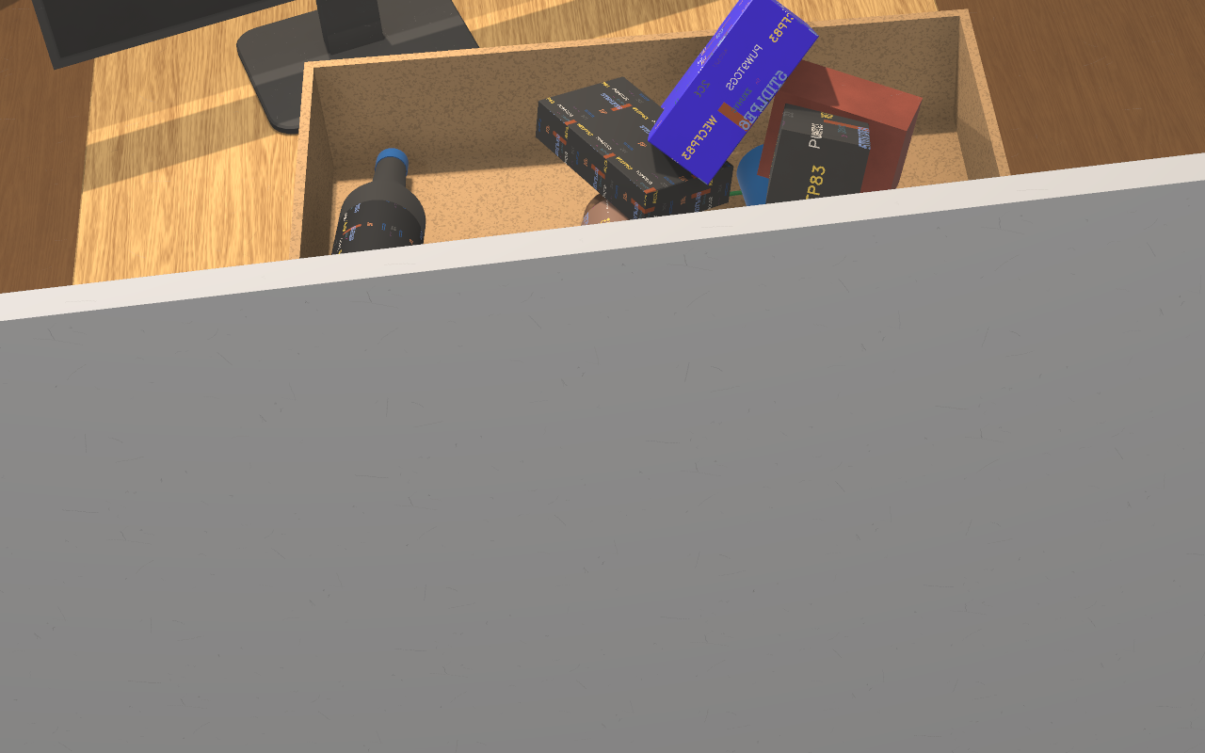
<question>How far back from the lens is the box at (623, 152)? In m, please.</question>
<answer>1.84</answer>
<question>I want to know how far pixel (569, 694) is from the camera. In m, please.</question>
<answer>1.37</answer>
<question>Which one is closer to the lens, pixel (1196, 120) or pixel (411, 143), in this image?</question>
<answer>pixel (411, 143)</answer>
